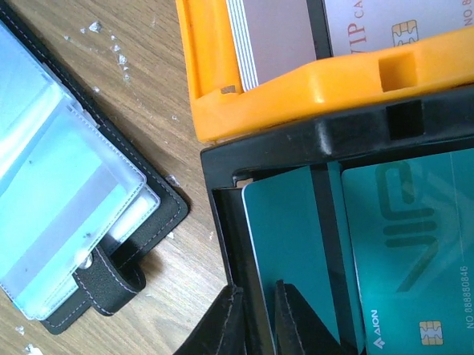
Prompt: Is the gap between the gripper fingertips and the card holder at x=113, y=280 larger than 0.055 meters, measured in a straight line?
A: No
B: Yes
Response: B

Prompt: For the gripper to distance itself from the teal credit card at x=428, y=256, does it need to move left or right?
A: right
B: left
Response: B

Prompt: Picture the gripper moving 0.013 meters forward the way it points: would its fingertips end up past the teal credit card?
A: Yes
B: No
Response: B

